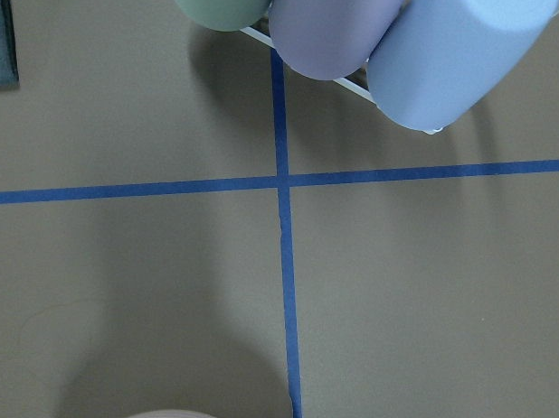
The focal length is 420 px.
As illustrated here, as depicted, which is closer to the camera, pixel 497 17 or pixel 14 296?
pixel 497 17

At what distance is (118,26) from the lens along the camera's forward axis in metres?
0.352

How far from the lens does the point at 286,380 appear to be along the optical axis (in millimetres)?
354

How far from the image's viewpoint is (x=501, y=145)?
1.163ft

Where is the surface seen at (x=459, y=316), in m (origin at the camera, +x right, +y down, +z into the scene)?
(0.154, 0.092, 0.355)

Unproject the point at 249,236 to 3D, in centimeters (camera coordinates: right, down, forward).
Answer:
(-2.6, 2.3, 35.3)

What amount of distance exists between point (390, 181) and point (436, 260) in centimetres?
7.8

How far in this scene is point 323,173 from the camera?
354 millimetres

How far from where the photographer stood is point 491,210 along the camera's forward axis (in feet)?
1.164

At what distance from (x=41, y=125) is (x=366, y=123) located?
274 millimetres

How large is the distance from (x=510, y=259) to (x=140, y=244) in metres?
0.314

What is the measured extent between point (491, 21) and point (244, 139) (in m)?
0.206

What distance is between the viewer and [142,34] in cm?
35.2

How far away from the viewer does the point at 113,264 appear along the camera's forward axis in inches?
13.87

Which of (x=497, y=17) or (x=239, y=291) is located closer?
(x=497, y=17)

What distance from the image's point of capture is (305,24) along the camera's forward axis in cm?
25.0

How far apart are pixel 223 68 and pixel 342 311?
0.229m

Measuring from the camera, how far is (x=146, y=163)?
0.352 metres

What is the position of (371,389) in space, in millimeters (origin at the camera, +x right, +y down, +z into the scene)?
(78, 153, 355)

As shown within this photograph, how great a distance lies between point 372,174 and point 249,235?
116mm

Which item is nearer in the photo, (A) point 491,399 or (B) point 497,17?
(B) point 497,17
